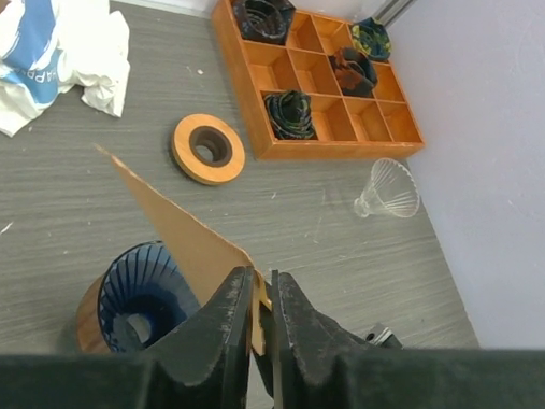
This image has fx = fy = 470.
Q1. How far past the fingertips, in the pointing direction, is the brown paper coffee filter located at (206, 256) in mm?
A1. 37

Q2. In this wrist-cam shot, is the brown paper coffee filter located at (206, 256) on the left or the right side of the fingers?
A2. left

